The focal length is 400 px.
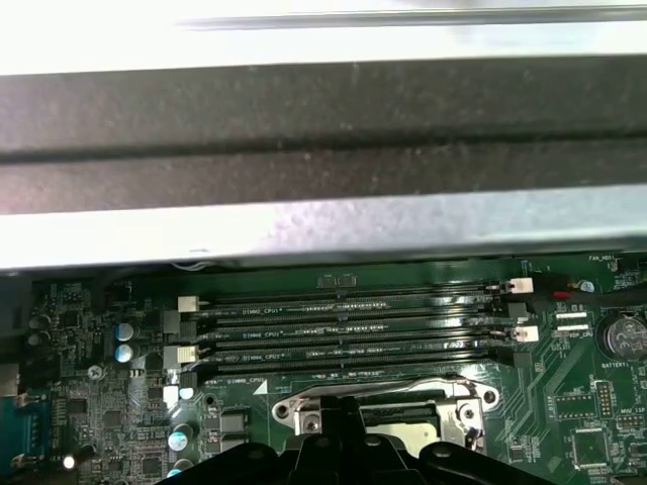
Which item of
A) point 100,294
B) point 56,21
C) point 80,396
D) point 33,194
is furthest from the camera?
point 56,21

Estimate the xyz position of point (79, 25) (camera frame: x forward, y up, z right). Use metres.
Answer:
(0.214, 0.120, -0.132)

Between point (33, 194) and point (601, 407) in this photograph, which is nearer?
point (33, 194)

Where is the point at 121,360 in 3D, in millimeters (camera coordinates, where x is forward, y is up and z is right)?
(170, -48, -87)

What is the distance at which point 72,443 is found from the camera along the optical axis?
0.568ft

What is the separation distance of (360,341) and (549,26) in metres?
0.211

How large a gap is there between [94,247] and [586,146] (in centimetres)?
4.9

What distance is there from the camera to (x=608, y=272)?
0.192m

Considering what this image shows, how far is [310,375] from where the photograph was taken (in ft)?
0.590

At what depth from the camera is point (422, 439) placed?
0.174m

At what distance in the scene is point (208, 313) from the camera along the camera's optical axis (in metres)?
0.179

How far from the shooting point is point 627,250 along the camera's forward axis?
190 mm

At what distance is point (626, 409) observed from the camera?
18.4 centimetres

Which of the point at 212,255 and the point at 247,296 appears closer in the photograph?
the point at 212,255

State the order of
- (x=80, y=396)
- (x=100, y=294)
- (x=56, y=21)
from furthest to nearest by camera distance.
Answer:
(x=56, y=21)
(x=80, y=396)
(x=100, y=294)

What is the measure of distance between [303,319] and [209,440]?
0.218ft

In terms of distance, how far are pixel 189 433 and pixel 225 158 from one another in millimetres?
168

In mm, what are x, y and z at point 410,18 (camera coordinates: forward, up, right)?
(227, 131, 50)

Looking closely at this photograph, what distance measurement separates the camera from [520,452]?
0.178 m

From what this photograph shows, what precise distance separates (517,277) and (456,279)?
3.0cm

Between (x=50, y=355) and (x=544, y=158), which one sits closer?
(x=544, y=158)

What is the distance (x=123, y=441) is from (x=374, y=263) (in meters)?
0.137

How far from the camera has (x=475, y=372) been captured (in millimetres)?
182
